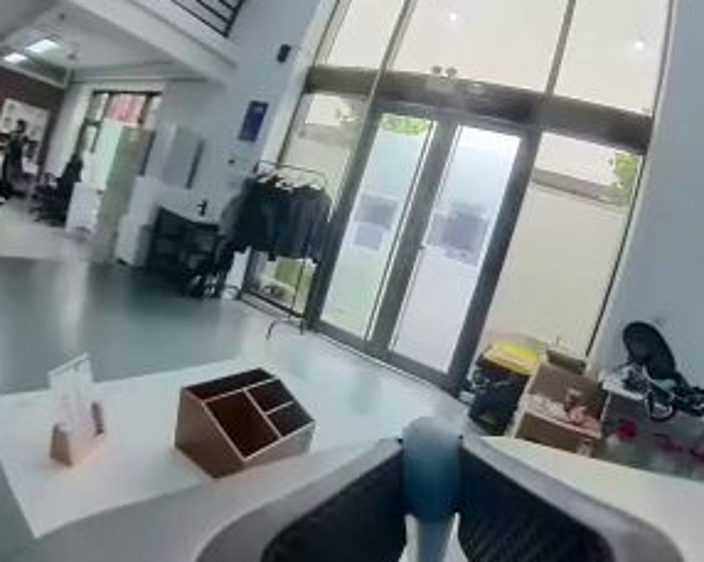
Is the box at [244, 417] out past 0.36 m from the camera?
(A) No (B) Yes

B

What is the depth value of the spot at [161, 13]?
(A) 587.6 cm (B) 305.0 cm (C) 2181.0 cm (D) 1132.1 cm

B

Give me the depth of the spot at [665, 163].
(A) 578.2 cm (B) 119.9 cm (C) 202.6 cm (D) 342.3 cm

C

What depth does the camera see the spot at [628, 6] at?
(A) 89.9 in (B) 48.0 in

A

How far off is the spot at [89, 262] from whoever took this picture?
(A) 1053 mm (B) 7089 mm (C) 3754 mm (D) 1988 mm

C

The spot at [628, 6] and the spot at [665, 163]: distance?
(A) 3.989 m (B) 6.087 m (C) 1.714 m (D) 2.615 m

C

